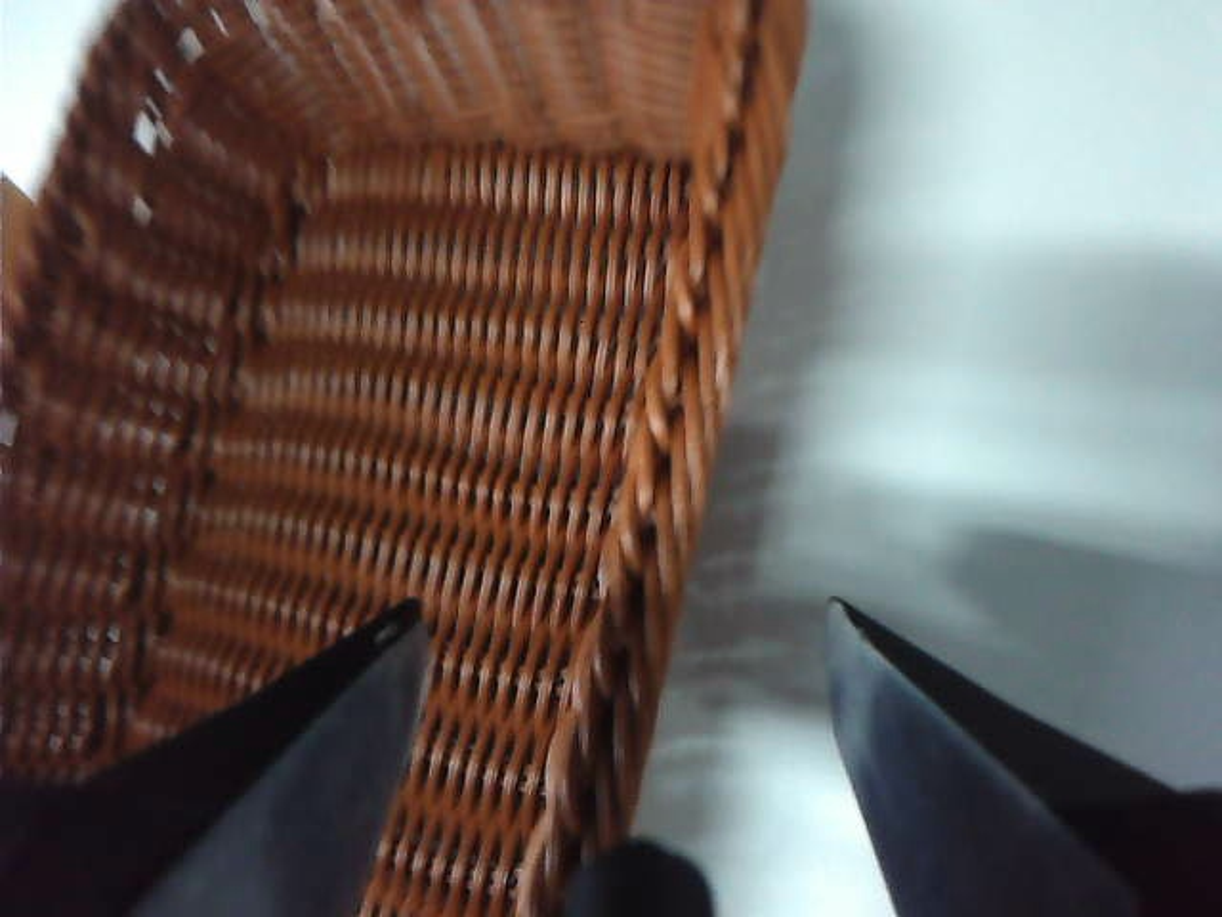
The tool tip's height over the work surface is 89mm.
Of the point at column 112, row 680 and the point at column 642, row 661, the point at column 112, row 680 is lower.
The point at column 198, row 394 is 24mm above the work surface.
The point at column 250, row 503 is 16mm above the work surface.
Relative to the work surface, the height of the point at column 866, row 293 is 0mm.
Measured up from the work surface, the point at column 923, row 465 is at 0mm.
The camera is 207mm above the work surface.
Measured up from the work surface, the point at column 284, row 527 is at 16mm.
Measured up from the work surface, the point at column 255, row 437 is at 16mm.
